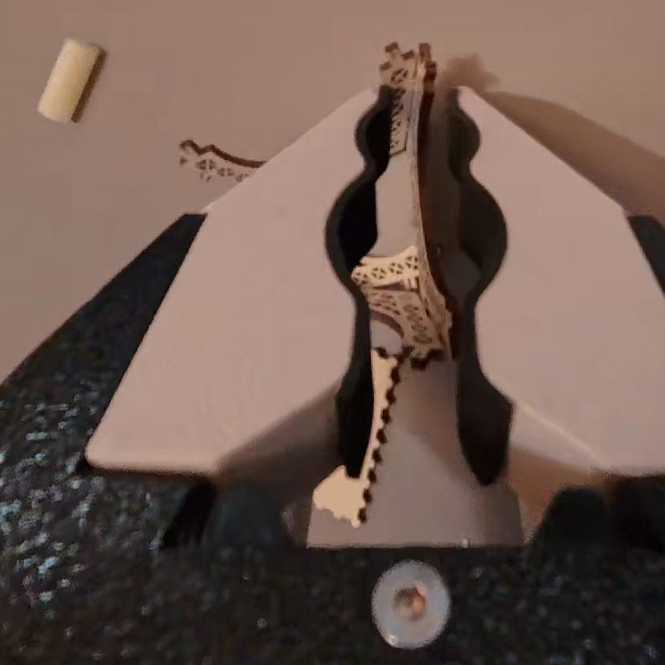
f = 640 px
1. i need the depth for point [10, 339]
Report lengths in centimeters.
About 24.2 centimeters
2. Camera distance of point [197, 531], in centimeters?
About 7.0 centimeters
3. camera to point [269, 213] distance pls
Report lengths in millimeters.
About 97 millimeters
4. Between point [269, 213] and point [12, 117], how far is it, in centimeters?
About 17.1 centimeters
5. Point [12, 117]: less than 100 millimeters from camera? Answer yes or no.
No
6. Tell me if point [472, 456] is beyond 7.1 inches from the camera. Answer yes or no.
No
